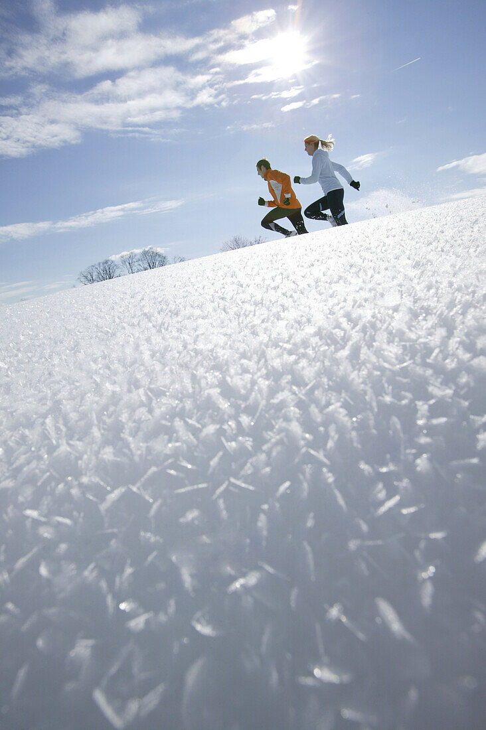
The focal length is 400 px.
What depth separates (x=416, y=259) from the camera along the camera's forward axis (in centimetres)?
116

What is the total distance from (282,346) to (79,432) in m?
0.39

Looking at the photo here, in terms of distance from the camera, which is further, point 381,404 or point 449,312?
point 449,312

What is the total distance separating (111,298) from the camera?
2.12 metres

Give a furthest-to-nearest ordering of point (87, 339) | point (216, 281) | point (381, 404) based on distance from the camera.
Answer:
1. point (216, 281)
2. point (87, 339)
3. point (381, 404)

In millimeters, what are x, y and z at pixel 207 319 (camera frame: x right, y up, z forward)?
(-97, 125, 1098)

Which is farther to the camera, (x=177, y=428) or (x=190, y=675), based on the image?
(x=177, y=428)

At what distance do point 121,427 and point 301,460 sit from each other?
0.30 m

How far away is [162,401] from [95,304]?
4.86ft

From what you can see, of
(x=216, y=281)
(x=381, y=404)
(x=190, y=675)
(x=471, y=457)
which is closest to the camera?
(x=190, y=675)

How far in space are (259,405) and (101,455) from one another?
0.24 m

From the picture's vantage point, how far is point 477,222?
160 centimetres

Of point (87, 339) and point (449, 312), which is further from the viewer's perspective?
point (87, 339)

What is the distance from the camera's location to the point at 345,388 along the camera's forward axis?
0.61m

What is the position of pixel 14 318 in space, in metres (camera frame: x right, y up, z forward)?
(-1.33, 0.27, 2.34)

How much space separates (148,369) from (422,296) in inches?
23.5

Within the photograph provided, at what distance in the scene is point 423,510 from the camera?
426 mm

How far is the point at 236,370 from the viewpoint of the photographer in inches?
28.6

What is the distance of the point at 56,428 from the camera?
68 centimetres

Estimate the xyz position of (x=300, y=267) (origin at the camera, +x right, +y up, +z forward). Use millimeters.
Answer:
(228, 387, 1594)

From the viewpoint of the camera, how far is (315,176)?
5902 mm

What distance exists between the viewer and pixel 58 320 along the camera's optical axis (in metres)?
1.76

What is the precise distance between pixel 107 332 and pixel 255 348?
62cm
